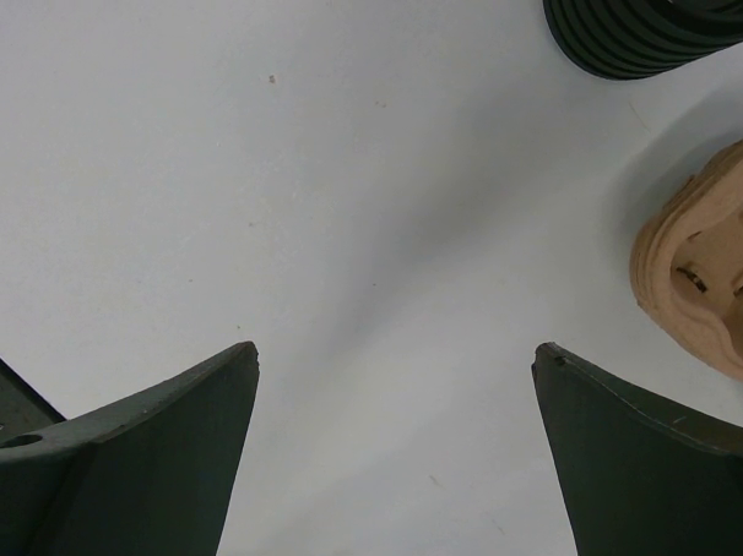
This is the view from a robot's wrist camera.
> Looking at the image, does the tan pulp cup carrier sit to the right of the end effector?
yes
> How far must you still advance to be level with the tan pulp cup carrier?
about 0.095m
